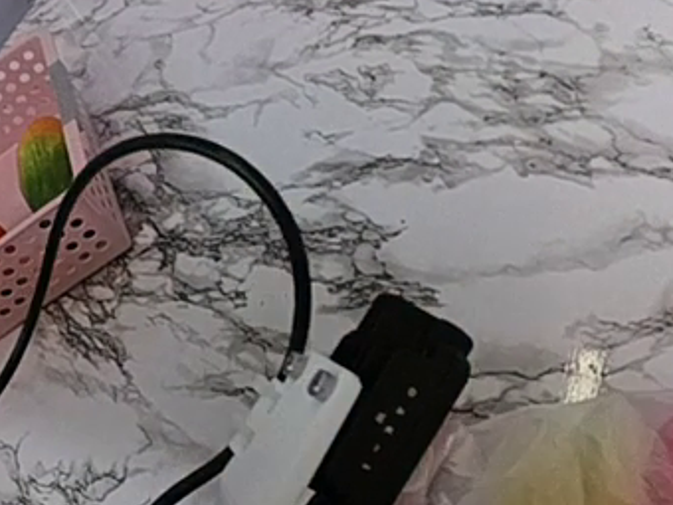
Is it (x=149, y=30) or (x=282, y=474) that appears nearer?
(x=282, y=474)

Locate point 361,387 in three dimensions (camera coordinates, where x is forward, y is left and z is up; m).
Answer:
(0.154, -0.006, -0.031)

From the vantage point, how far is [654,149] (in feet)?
1.311

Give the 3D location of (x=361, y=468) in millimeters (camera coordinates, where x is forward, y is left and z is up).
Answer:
(154, -6, -50)

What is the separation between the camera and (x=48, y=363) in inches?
17.49

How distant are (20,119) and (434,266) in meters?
0.394

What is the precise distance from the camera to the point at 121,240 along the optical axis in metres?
0.459

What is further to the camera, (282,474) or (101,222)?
(101,222)

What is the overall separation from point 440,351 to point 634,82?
352 mm

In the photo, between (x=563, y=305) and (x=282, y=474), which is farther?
(x=563, y=305)

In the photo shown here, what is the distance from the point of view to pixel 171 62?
56.6 centimetres

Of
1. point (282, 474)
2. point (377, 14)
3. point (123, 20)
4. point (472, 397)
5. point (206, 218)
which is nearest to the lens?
point (282, 474)

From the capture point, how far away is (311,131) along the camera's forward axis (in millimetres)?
479

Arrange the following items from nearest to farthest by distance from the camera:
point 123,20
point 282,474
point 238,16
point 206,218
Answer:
point 282,474, point 206,218, point 238,16, point 123,20

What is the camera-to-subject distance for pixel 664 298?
1.153 ft

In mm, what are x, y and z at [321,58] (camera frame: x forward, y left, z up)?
(515, 12, 150)

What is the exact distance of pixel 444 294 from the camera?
390 mm

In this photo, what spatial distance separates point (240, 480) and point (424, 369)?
53 mm

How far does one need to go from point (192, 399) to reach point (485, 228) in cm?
20.4

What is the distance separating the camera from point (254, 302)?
422 mm

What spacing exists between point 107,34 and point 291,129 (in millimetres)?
265

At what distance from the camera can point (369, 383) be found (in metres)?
0.156

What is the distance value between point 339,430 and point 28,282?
0.356 meters
